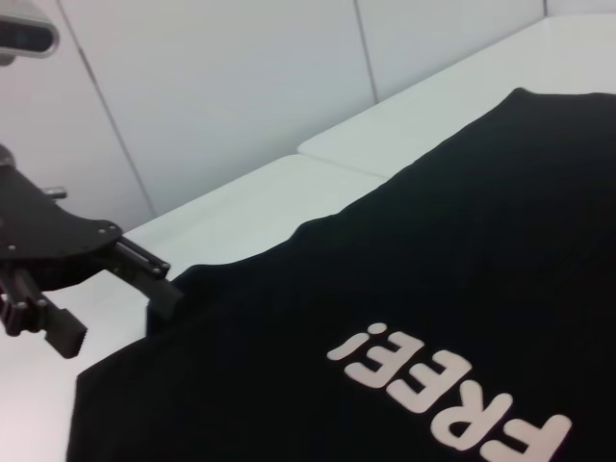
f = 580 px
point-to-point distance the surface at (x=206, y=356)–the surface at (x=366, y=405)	5.8 inches
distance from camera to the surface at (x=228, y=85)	31.8 inches
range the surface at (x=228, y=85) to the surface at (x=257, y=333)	17.5 inches
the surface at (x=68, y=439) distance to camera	16.8 inches
